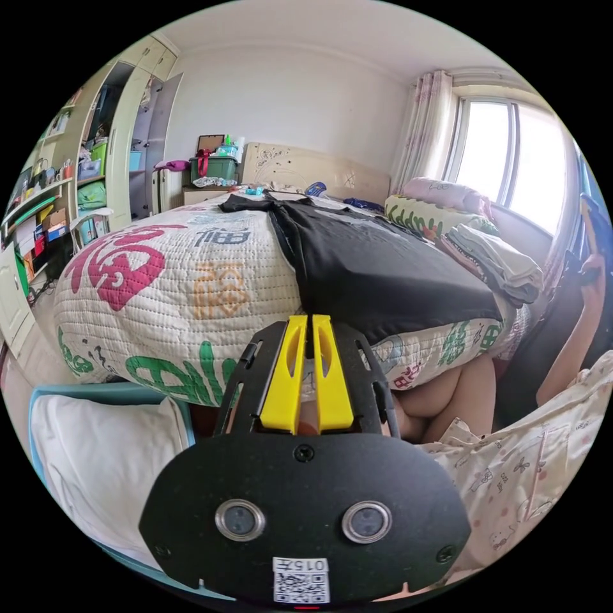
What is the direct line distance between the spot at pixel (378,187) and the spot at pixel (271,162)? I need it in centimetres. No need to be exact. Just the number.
195
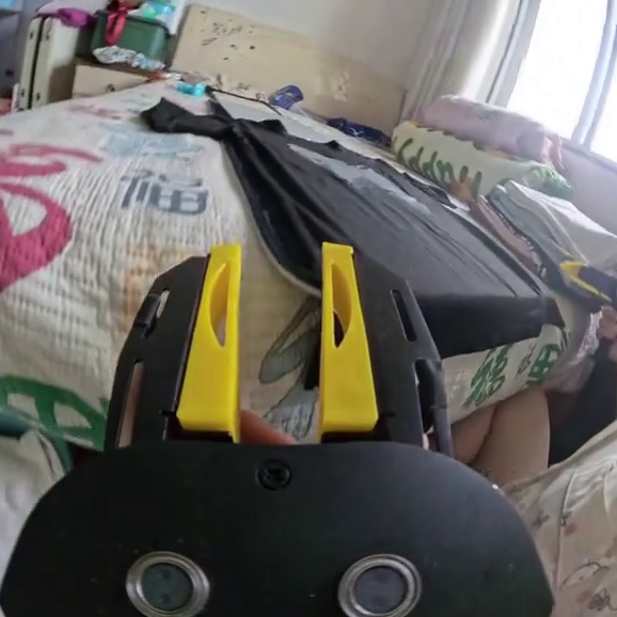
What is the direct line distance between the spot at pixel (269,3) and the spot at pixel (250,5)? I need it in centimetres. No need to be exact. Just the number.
19
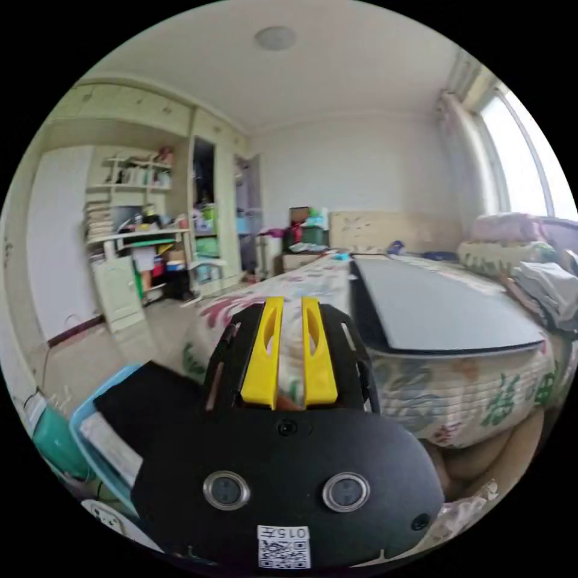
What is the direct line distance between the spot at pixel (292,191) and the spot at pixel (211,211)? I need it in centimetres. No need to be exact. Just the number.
160
